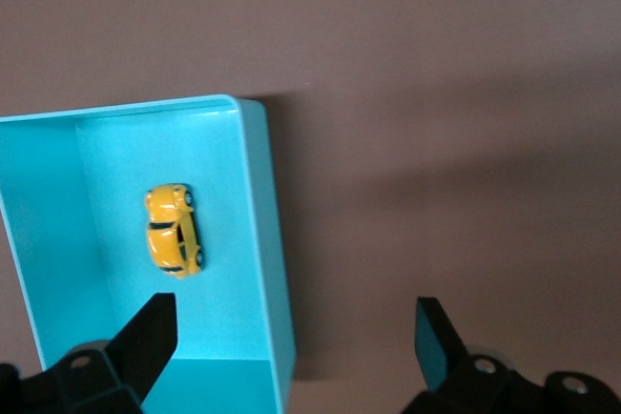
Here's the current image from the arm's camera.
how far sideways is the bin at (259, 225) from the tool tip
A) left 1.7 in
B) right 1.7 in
A) left 1.7 in

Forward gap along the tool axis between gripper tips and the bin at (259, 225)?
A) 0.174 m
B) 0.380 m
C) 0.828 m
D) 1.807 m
A) 0.174 m

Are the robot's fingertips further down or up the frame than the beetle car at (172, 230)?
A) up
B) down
B) down

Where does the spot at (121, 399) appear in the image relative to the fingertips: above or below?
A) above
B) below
B) below

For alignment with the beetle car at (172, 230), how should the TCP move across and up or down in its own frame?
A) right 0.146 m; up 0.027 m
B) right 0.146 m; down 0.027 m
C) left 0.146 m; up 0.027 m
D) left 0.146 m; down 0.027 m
D) left 0.146 m; down 0.027 m

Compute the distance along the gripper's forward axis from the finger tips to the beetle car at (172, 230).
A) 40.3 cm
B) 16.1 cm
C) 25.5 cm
C) 25.5 cm

